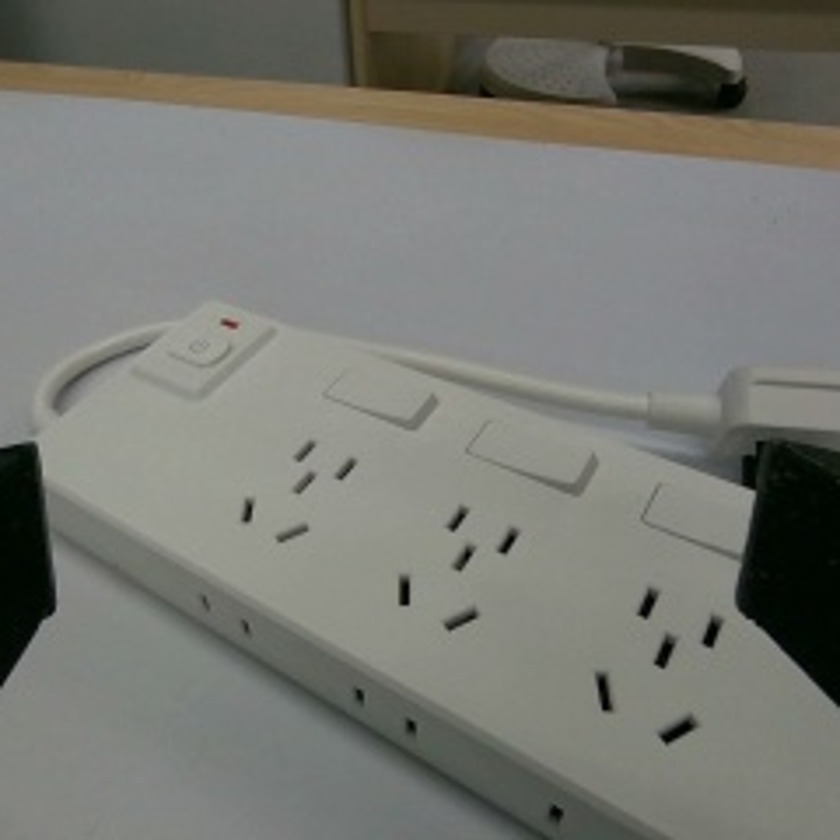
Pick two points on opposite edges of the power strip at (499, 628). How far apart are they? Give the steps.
Physical span ≈ 8.8 cm
Opposite edges: (446, 771), (575, 427)
Apparent span = √((575 − 446)² + (771 − 427)²) = 367 px
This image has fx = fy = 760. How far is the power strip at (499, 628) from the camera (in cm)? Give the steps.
Depth = focal length × physical span / apparent span = 760 × 8.8 / 367 = 18.2 cm
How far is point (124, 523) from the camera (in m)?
0.186
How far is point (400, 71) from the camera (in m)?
1.581
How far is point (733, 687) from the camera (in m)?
0.143
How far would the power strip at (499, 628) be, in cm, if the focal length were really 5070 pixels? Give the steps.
Depth = focal length × physical span / apparent span = 5070 × 8.8 / 367 = 121.6 cm
